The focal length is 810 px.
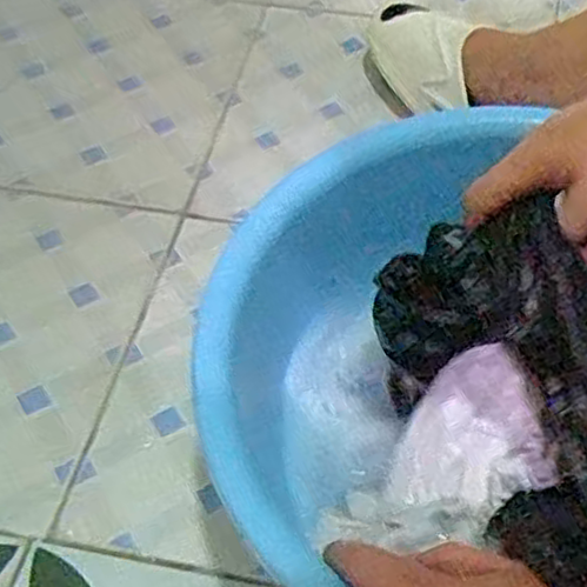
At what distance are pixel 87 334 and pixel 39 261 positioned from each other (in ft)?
0.285

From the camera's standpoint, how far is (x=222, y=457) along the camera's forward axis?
53.5cm

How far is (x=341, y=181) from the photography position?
528mm

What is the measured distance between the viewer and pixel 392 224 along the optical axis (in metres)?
0.561

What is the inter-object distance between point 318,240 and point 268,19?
417 millimetres

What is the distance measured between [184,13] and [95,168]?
0.234 metres

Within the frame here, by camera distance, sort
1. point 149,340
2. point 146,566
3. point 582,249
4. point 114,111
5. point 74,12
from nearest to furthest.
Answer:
point 582,249
point 146,566
point 149,340
point 114,111
point 74,12

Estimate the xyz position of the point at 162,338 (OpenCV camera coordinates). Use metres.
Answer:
(-0.100, 0.035, 0.628)

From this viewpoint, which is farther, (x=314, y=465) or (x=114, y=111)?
(x=114, y=111)

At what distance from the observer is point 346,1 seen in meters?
0.886

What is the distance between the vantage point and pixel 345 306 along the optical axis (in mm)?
571

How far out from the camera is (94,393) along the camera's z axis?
0.607 m

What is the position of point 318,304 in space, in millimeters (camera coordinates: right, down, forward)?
(17, 7, 560)

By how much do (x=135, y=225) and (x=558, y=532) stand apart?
430 millimetres

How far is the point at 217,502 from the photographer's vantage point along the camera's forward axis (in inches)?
21.40

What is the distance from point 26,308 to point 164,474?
0.621ft

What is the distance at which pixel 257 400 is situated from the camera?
1.786ft

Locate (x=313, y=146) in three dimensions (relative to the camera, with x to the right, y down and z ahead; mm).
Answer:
(19, -137, 769)

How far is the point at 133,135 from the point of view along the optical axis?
77.1 centimetres

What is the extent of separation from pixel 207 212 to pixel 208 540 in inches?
11.84

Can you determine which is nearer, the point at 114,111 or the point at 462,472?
the point at 462,472

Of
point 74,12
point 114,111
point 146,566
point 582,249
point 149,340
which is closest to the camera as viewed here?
point 582,249
